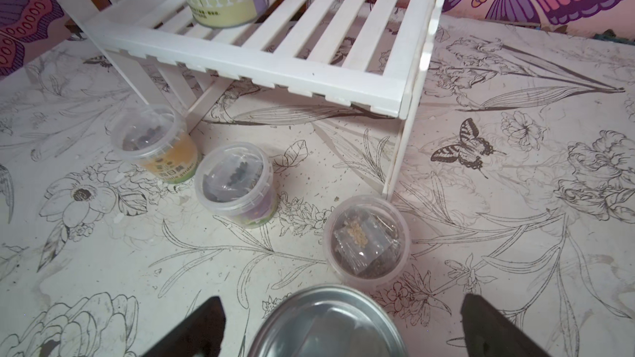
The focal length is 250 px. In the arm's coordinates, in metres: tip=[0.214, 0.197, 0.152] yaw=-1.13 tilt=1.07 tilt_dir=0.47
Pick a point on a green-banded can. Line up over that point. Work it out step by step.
Green-banded can: pixel (326, 342)
Going straight down, the gripper lands at: (348, 320)
Offset right in the picture ~ -0.010 m
Offset up in the picture ~ -0.009 m
Picture right, in the arm's axes = (cos(yaw), sin(yaw)) = (cos(-1.13), sin(-1.13)) = (0.427, -0.904)
Picture up, in the arm's axes = (-sin(yaw), cos(yaw)) = (0.904, 0.427)
Move = offset right * picture right + offset up * picture up = -0.010 * (0.427, -0.904) + (-0.009) * (0.904, 0.427) = (-0.012, 0.005) m
Goal = tip + move = (0.214, 0.197) + (-0.012, 0.005) = (0.202, 0.202) m
Distance to move = sqrt((-0.012)**2 + 0.005**2) = 0.013 m
Lined up before moving (within 0.02 m)? 0.013 < 0.02, so yes
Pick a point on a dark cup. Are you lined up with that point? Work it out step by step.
Dark cup: pixel (235, 183)
Going straight down, the gripper lands at: (348, 320)
Offset right in the picture ~ -0.106 m
Offset up in the picture ~ 0.108 m
Picture right, in the arm's axes = (cos(yaw), sin(yaw)) = (cos(-1.13), sin(-1.13)) = (0.427, -0.904)
Picture up, in the arm's axes = (-sin(yaw), cos(yaw)) = (0.904, 0.427)
Move = offset right * picture right + offset up * picture up = -0.106 * (0.427, -0.904) + 0.108 * (0.904, 0.427) = (0.052, 0.142) m
Goal = tip + move = (0.214, 0.197) + (0.052, 0.142) = (0.266, 0.339) m
Distance to move = sqrt(0.052**2 + 0.142**2) = 0.151 m
Lined up (within 0.02 m)? 0.151 >= 0.02, so no
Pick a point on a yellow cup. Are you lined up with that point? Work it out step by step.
Yellow cup: pixel (156, 145)
Going straight down, the gripper lands at: (348, 320)
Offset right in the picture ~ -0.195 m
Offset up in the picture ~ 0.145 m
Picture right, in the arm's axes = (cos(yaw), sin(yaw)) = (cos(-1.13), sin(-1.13)) = (0.427, -0.904)
Picture up, in the arm's axes = (-sin(yaw), cos(yaw)) = (0.904, 0.427)
Move = offset right * picture right + offset up * picture up = -0.195 * (0.427, -0.904) + 0.145 * (0.904, 0.427) = (0.048, 0.238) m
Goal = tip + move = (0.214, 0.197) + (0.048, 0.238) = (0.262, 0.435) m
Distance to move = sqrt(0.048**2 + 0.238**2) = 0.243 m
Lined up (within 0.02 m)? 0.243 >= 0.02, so no
